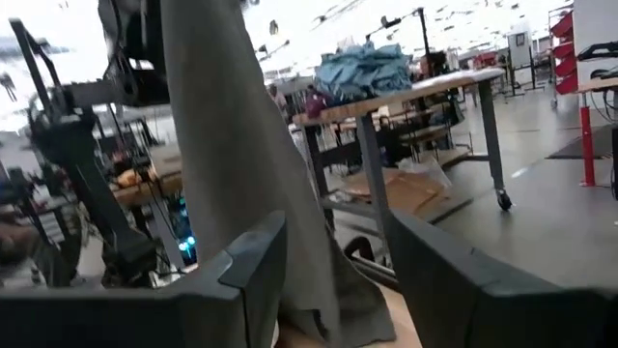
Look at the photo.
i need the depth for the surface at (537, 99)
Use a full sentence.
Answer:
Seen from the camera, the surface at (537, 99) lies at a depth of 5.30m.
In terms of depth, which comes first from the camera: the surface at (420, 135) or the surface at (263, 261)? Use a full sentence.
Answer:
Between the surface at (420, 135) and the surface at (263, 261), the lens is nearest to the surface at (263, 261).
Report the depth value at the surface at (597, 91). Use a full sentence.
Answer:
Along the camera's viewing axis, the surface at (597, 91) is 2.16m out.
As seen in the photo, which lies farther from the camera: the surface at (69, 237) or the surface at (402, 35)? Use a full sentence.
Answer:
As for the surface at (69, 237) and the surface at (402, 35), the farther away is the surface at (402, 35).
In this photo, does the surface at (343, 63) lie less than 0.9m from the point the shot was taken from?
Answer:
No.
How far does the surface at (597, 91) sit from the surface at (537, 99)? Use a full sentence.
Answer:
The direct distance between the surface at (537, 99) and the surface at (597, 91) works out to 3.75m.
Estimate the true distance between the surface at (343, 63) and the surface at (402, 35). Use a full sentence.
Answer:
The Euclidean distance from the surface at (343, 63) to the surface at (402, 35) measures 2.80m.
